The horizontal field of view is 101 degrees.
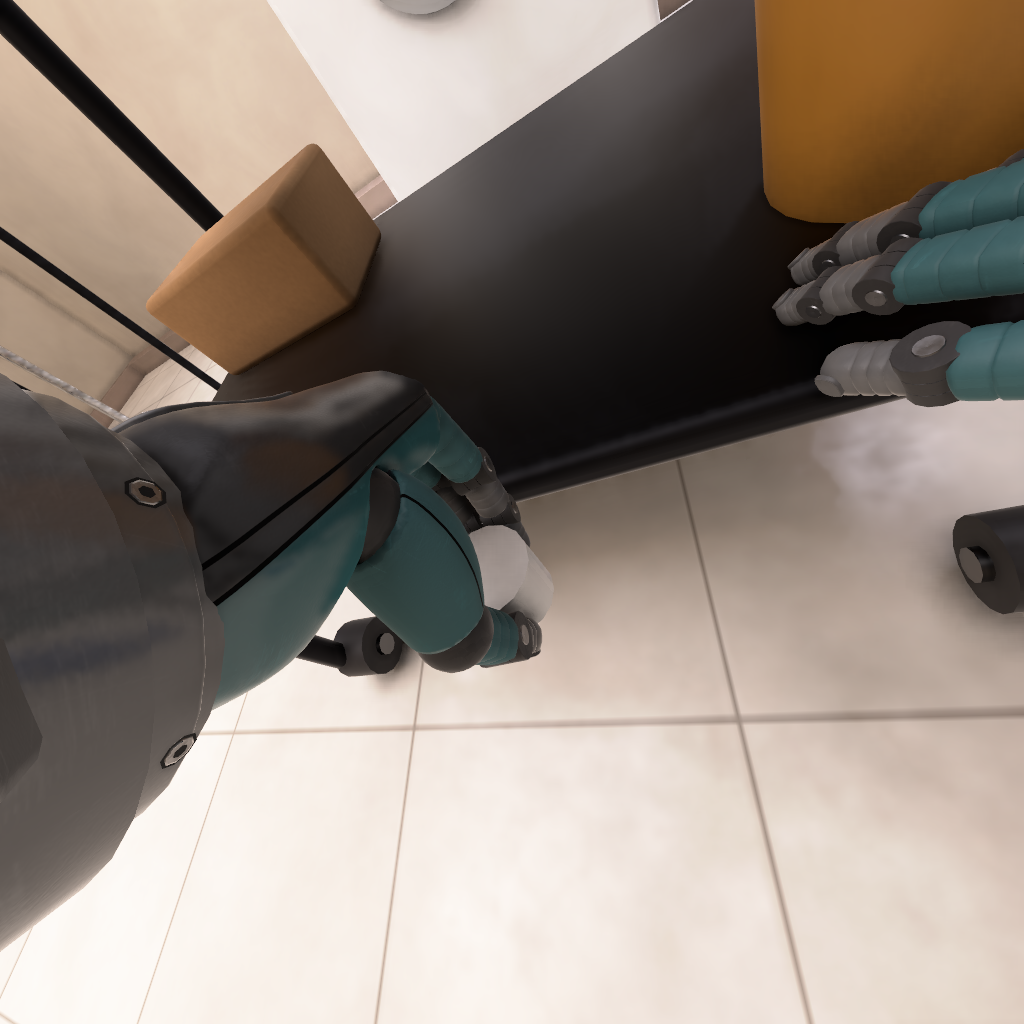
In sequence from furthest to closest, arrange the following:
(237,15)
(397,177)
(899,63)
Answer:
(237,15) > (397,177) > (899,63)

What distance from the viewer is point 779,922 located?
1.152 ft

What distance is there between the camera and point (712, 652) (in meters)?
0.470

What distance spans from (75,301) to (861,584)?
3.974m

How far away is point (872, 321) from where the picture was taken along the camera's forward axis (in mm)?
167

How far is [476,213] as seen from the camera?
1.393ft

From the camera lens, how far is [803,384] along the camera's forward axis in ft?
0.554

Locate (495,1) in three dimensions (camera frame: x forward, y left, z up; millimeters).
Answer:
(1003, 39, 1218)

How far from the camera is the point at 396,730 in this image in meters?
0.613

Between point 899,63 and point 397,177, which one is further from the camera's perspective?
point 397,177

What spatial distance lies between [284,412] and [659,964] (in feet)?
1.776

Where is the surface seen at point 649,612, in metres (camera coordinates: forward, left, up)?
(0.523, -0.171, -0.125)

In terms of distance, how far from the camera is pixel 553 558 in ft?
2.060

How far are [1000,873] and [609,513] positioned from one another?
0.462 m

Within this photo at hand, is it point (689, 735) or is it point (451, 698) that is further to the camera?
point (451, 698)

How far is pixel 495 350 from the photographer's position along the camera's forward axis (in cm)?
28.6

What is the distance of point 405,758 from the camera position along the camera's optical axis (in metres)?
0.585

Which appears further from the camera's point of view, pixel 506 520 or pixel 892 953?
pixel 892 953

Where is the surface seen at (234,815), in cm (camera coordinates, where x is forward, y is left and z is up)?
(68.0, 44.9, -49.1)

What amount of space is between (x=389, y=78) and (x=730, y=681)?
159.5cm

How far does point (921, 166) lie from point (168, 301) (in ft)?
2.006

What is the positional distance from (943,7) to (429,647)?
0.254 m

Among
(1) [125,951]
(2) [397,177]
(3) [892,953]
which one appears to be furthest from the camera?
(2) [397,177]
